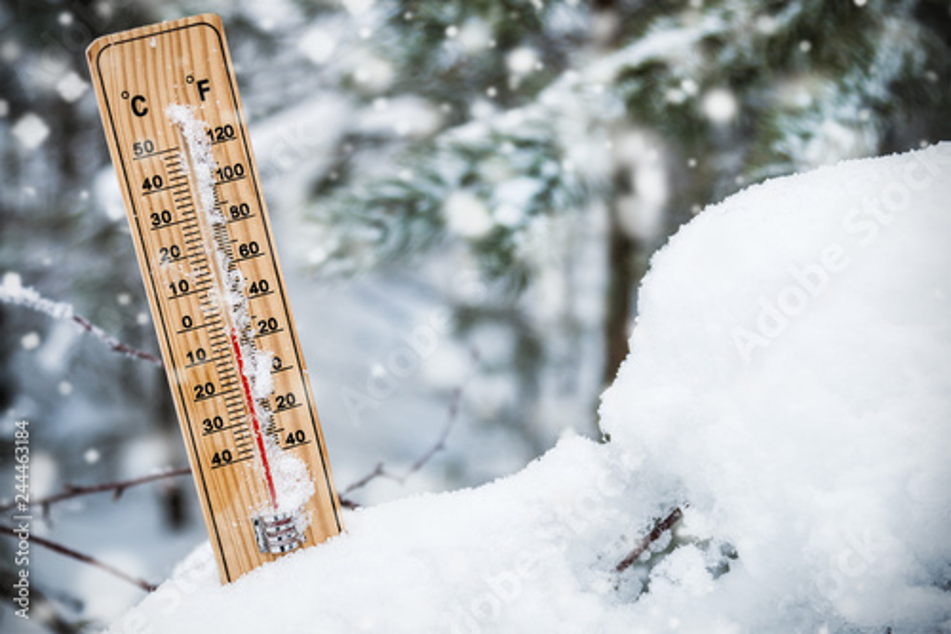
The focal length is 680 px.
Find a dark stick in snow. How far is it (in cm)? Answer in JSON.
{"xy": [649, 539], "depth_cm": 19.6}
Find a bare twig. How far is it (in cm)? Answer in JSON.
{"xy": [115, 341], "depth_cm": 27.1}
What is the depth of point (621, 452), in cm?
20.4
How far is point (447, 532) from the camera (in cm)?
20.7
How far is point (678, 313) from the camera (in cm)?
20.2
